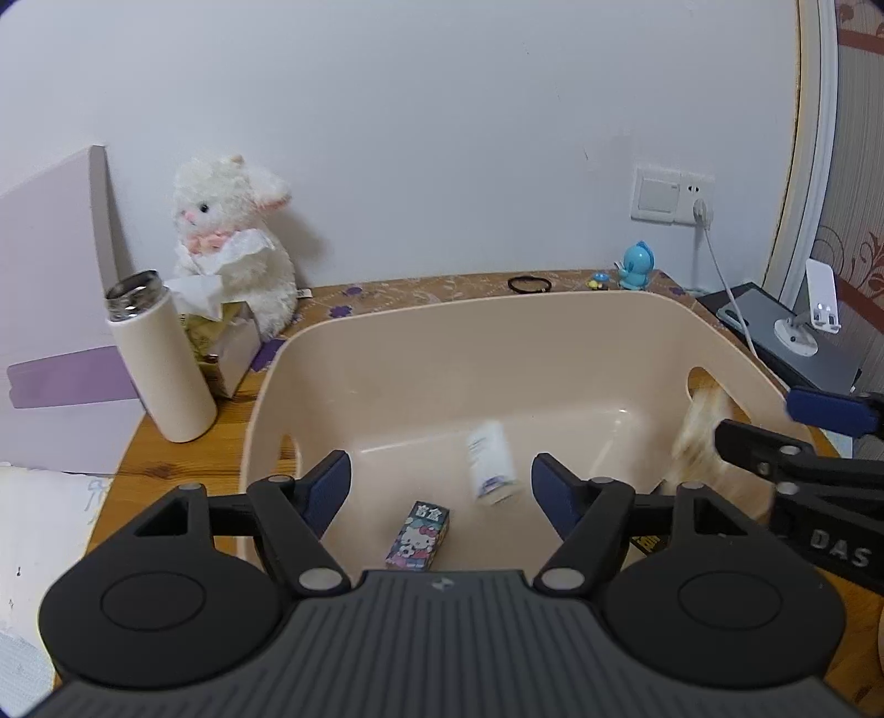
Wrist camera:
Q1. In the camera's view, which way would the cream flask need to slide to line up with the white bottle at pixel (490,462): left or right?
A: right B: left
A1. A

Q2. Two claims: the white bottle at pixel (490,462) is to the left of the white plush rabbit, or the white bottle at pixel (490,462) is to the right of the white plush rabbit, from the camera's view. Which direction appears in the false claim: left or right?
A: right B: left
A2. B

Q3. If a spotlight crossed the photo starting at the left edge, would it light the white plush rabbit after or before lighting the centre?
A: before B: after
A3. A

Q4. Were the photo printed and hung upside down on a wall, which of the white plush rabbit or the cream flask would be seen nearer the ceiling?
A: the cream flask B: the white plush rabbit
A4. A

